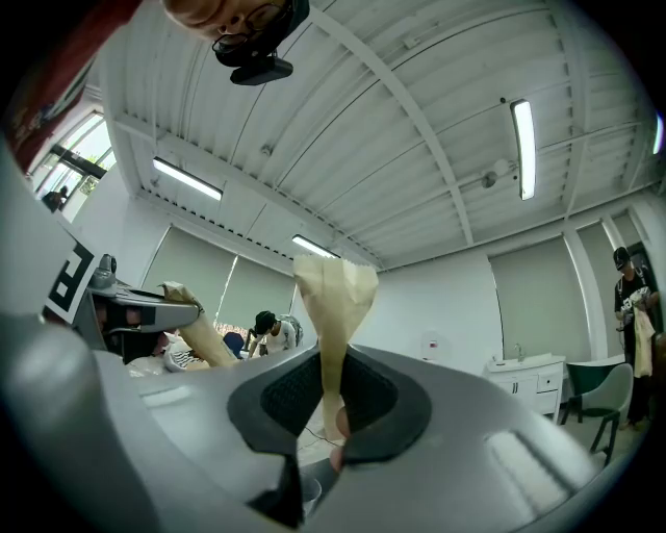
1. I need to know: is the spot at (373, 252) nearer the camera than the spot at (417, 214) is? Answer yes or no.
No
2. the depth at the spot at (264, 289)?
Roughly 3.75 meters
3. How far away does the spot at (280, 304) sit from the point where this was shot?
Roughly 3.94 meters
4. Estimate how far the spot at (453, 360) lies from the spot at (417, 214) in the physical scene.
Roughly 2.34 meters
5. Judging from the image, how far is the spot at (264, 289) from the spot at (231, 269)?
Roughly 0.95 meters
